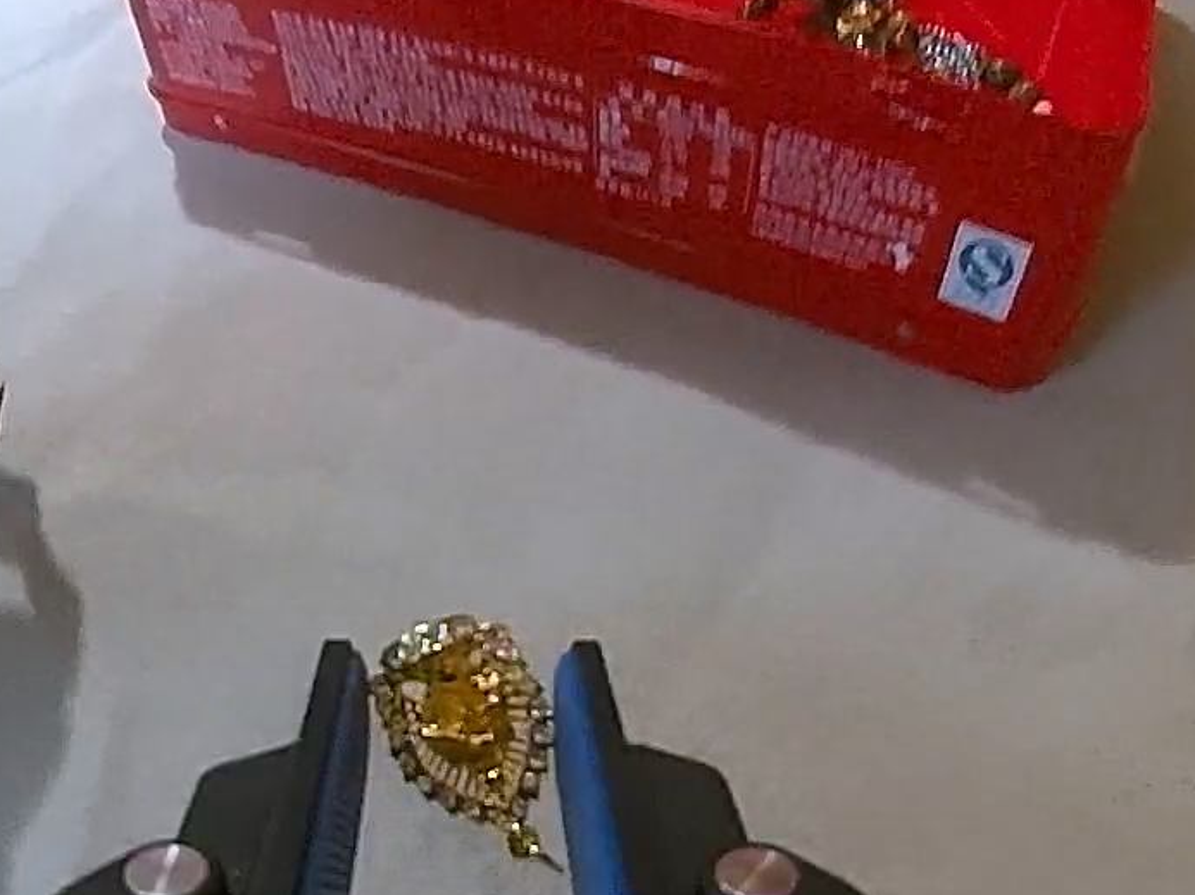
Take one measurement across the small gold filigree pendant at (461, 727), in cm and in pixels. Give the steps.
Physical size ≈ 2.5 cm
Edges: (460, 818), (463, 615)
Size in pixels = sqrt((463 - 460)^2 + (818 - 615)^2) = 203 px
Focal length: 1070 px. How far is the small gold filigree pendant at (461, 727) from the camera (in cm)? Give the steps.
Depth = focal length * physical size / size in pixels = 1070 * 2.5 / 203 = 13.2 cm
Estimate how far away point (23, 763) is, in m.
0.17
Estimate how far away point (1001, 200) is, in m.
0.17
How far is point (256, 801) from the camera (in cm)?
9.3
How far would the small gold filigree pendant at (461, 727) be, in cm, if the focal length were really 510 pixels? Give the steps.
Depth = focal length * physical size / size in pixels = 510 * 2.5 / 203 = 6.3 cm
